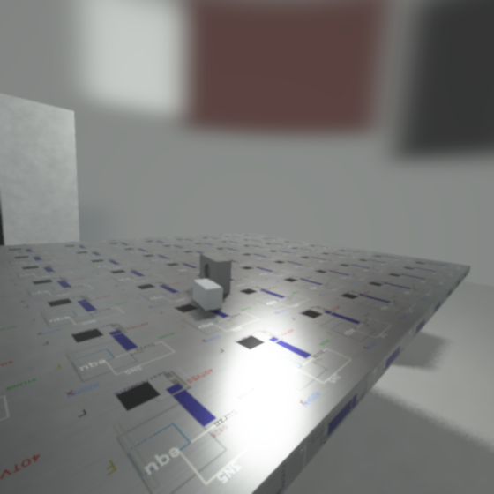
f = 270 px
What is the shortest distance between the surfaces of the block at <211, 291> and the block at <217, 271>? ~2.0 cm.
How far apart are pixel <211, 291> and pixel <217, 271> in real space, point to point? ~8.5 cm.
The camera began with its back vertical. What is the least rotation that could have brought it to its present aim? ~9 deg.
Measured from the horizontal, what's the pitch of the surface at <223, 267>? ~90 deg.
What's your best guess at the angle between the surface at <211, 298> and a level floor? ~90 deg.
